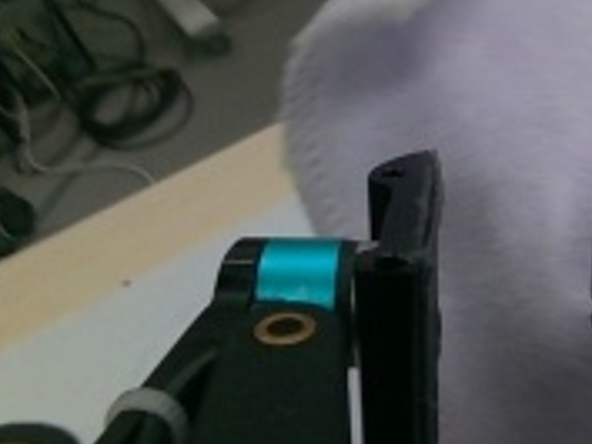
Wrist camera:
The spot at pixel (165, 41) or the spot at pixel (570, 342): which one is farther away from the camera?
=> spot at pixel (165, 41)
distance camera the spot at pixel (222, 58)
(in metres) No need to be exact. Number only.
=> 1.6
What's nearer the camera in this picture, the spot at pixel (28, 292) or the spot at pixel (1, 135)?
=> spot at pixel (28, 292)
Checking: how far is the spot at pixel (91, 131) from my camera right now (metres)? No need to be exact. Number only.
=> 1.5
